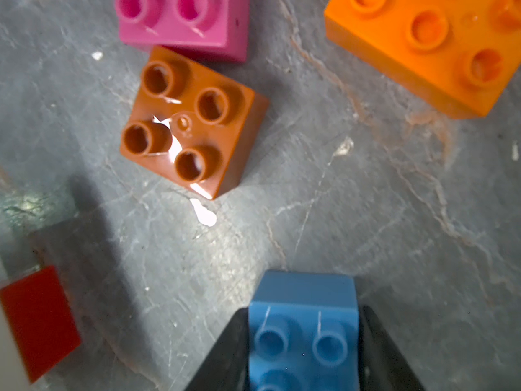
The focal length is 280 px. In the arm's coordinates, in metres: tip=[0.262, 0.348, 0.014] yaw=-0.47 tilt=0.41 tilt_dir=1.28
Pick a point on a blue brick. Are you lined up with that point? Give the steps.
Blue brick: pixel (303, 306)
Spot straight below the gripper: (304, 321)
Offset right in the picture ≈ 0.000 m
Offset up in the picture ≈ 0.013 m
Picture right, in the arm's axes = (cos(yaw), sin(yaw)) = (cos(-0.47), sin(-0.47)) = (0.892, -0.453)
Picture up, in the arm's axes = (-sin(yaw), cos(yaw)) = (0.453, 0.892)
Move = offset right × picture right + offset up × picture up = 0.000 × (0.892, -0.453) + 0.013 × (0.453, 0.892) = (0.006, 0.012) m
New position = tip + move = (0.262, 0.348) + (0.006, 0.012) = (0.268, 0.360) m
Distance to move = √(0.006² + 0.012²) = 0.013 m
Lined up (within 0.02 m)? 0.013 < 0.02, so yes
